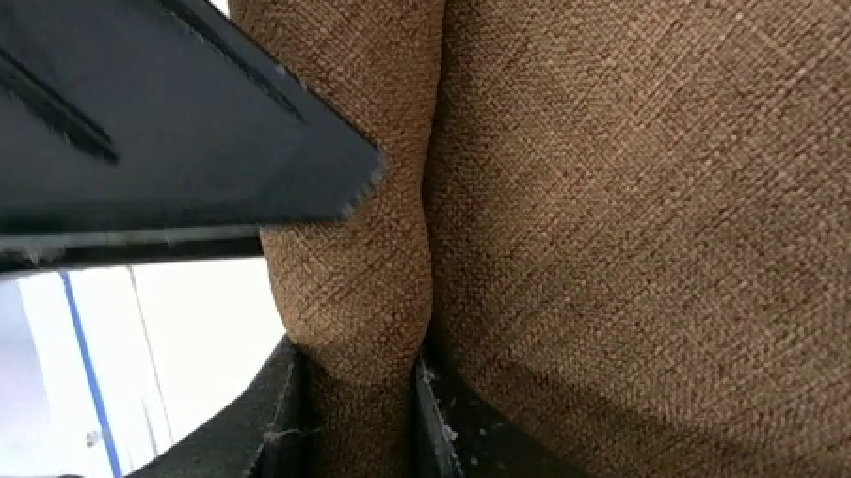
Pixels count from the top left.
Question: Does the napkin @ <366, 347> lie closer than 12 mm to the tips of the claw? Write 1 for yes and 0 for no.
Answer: 0

